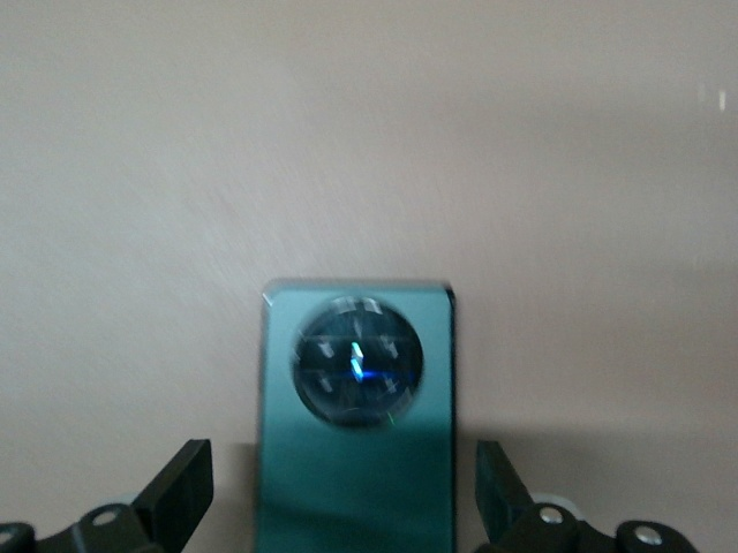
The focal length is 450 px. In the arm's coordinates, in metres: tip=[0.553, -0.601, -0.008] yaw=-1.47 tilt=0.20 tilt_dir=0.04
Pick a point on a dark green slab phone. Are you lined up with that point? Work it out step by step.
Dark green slab phone: at (358, 444)
Where the gripper would land: (344, 450)
Error right in the picture ≈ 0.005 m
Error up in the picture ≈ 0.004 m
Picture right, in the arm's axes = (cos(yaw), sin(yaw)) = (cos(-1.47), sin(-1.47)) = (0.101, -0.995)
Picture up, in the arm's axes = (-sin(yaw), cos(yaw)) = (0.995, 0.101)
Move = error right * picture right + error up * picture up = 0.005 * (0.101, -0.995) + 0.004 * (0.995, 0.101) = (0.004, -0.005) m
Goal = tip + move = (0.553, -0.601) + (0.004, -0.005) = (0.557, -0.606) m
Length of the move = sqrt(0.004^2 + (-0.005)^2) = 0.006 m
Lined up (within 0.02 m)? 0.006 < 0.02, so yes
